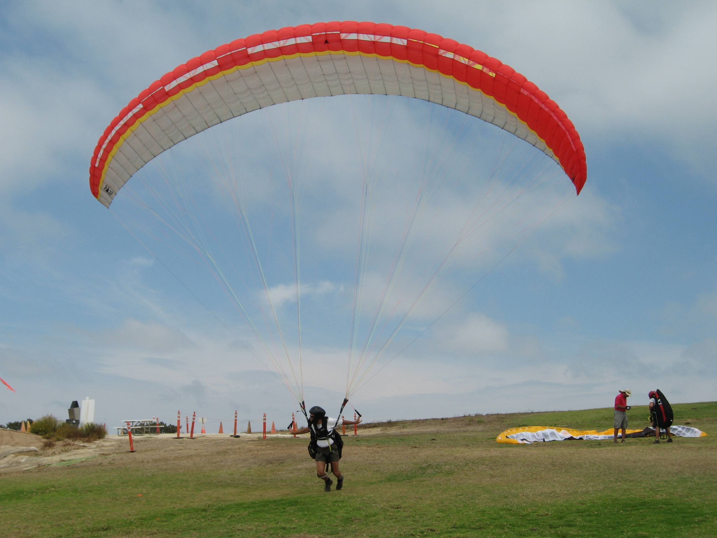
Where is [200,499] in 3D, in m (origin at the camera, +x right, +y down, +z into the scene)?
(-2.42, 3.53, 8.48)

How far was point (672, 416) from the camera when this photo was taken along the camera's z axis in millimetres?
13953

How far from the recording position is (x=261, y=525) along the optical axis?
664 cm

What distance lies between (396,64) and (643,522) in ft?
31.4

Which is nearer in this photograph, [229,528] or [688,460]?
[229,528]

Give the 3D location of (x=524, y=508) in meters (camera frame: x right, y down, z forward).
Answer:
(2.03, 2.93, 6.79)

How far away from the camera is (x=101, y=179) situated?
13.5m

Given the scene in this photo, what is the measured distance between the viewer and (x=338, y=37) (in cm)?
1174

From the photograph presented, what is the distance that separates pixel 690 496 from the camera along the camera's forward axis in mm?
6941

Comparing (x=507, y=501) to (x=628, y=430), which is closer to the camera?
(x=507, y=501)

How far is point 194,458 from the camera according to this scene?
43.5ft

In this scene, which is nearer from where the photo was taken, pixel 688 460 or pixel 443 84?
pixel 688 460

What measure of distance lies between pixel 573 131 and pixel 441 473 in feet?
24.1

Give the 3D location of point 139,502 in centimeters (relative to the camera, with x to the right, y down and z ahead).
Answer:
(-331, 353, 838)

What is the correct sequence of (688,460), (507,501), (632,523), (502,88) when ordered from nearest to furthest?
(632,523) → (507,501) → (688,460) → (502,88)

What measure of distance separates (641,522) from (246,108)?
1115cm

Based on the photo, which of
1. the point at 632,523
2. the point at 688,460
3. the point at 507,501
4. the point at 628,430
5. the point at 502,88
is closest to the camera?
the point at 632,523

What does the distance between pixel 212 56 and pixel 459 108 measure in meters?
5.61

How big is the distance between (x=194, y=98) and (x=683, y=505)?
38.4 feet

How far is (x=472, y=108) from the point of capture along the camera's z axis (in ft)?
40.8

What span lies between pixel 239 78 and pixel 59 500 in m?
8.93

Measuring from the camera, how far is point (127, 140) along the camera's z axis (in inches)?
510

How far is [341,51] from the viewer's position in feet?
39.0
